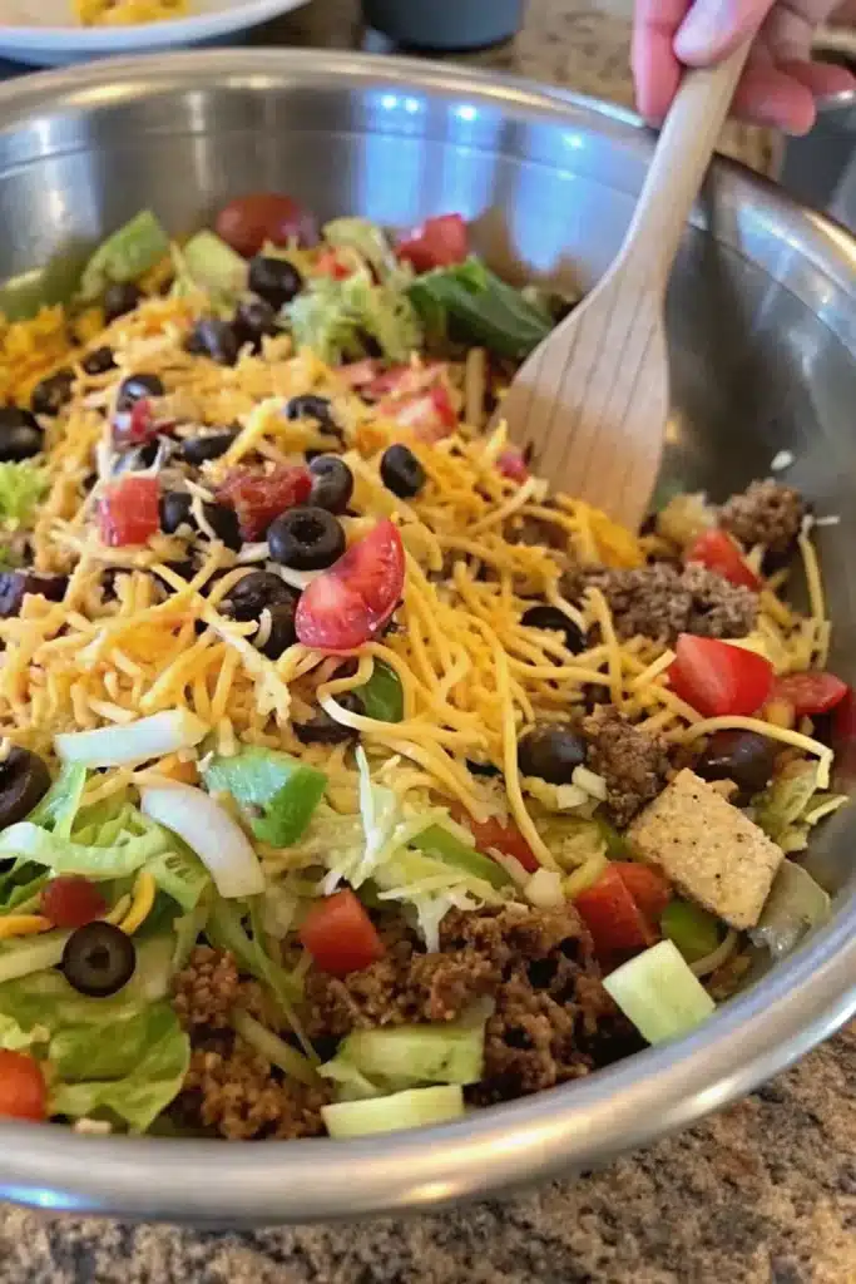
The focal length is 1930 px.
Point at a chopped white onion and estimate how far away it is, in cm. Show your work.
Position in the image: (132, 740)
Endpoints: (57, 752), (208, 727)
Apparent size = √((208 − 57)² + (752 − 727)²) = 153 px
Physical size ≈ 3.9 cm
Distance from the camera = focal length × physical size ÷ apparent size = 1930 × 3.9 ÷ 153 = 49.2 cm
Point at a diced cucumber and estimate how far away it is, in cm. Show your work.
Position in the image: (417, 1053)
Endpoints: (337, 1053), (483, 1055)
Apparent size = √((483 − 337)² + (1055 − 1053)²) = 146 px
Physical size ≈ 3.4 cm
Distance from the camera = focal length × physical size ÷ apparent size = 1930 × 3.4 ÷ 146 = 44.9 cm
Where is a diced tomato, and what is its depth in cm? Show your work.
Position in the image: (355, 593)
Endpoints: (311, 646), (399, 536)
Apparent size = √((399 − 311)² + (646 − 536)²) = 141 px
Physical size ≈ 3.8 cm
Distance from the camera = focal length × physical size ÷ apparent size = 1930 × 3.8 ÷ 141 = 52.0 cm
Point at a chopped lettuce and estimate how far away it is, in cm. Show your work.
Position in the image: (479, 310)
Endpoints: (411, 282), (547, 334)
Apparent size = √((547 − 411)² + (334 − 282)²) = 146 px
Physical size ≈ 5.1 cm
Distance from the camera = focal length × physical size ÷ apparent size = 1930 × 5.1 ÷ 146 = 67.4 cm
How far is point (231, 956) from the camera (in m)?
0.477
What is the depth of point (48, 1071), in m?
0.460
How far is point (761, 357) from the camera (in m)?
0.633
